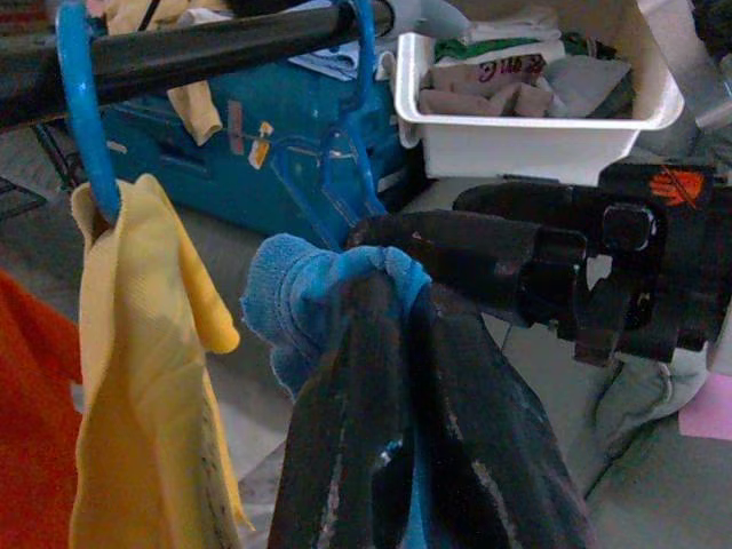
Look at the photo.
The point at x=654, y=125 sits 61.9 cm from the camera.
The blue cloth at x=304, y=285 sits 10.8 cm from the camera.
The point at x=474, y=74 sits 71.1 cm from the camera.
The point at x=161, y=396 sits 17.1 cm from the camera.
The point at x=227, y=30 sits 16.8 cm from the camera.
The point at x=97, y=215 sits 16.0 cm from the camera.
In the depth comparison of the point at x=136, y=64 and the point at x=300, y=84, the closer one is the point at x=136, y=64.
